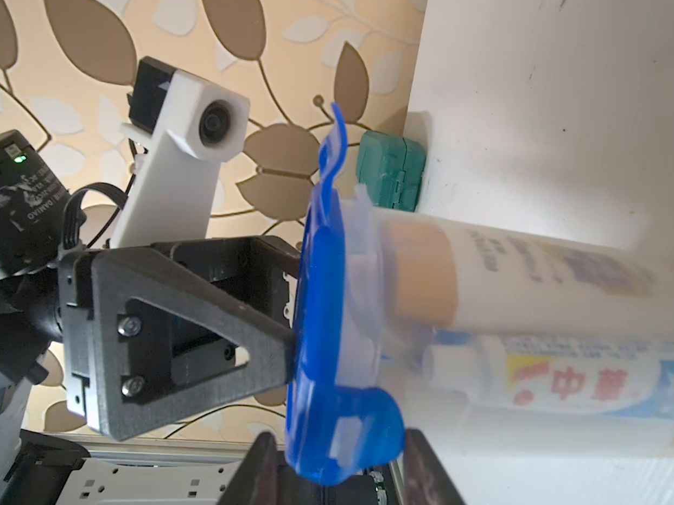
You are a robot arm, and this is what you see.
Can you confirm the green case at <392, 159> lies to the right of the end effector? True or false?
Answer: True.
